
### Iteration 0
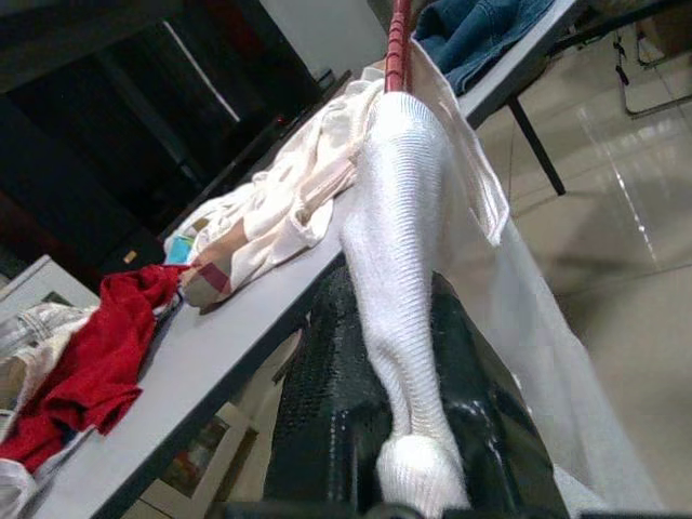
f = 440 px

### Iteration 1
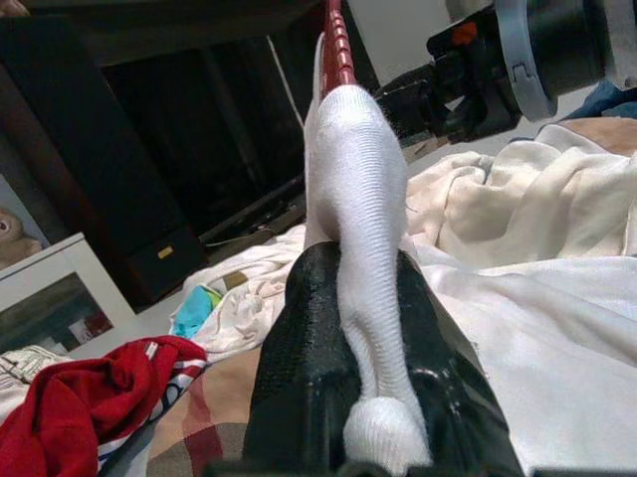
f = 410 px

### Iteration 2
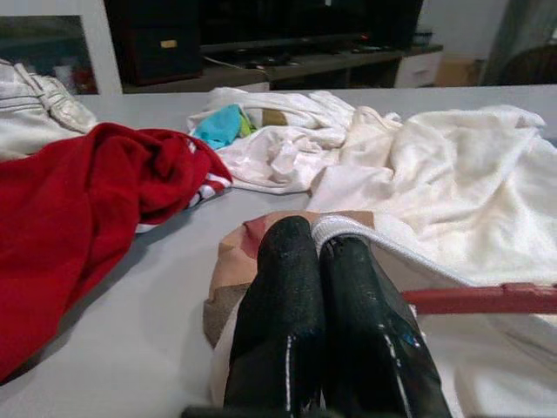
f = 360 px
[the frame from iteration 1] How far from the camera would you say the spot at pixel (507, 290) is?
0.23 metres
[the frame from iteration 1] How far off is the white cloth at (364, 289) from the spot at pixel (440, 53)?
0.19 metres
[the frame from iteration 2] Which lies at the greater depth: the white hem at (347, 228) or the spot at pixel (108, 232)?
The spot at pixel (108, 232)
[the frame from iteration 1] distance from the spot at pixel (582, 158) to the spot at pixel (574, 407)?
0.21 metres
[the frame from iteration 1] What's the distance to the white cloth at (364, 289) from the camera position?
0.06 metres
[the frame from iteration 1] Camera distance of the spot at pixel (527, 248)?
0.29 metres
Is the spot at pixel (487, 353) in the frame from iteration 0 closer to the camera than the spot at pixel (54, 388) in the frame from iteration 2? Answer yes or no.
Yes
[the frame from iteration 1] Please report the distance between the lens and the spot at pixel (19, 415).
0.28 metres
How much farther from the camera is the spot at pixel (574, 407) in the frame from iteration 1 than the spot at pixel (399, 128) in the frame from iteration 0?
0.10 metres
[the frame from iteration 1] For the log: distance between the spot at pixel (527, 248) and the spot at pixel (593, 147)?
0.11 metres
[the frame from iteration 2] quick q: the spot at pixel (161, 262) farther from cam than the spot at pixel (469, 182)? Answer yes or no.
No
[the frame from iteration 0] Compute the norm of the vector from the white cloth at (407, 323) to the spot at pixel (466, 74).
0.47 metres
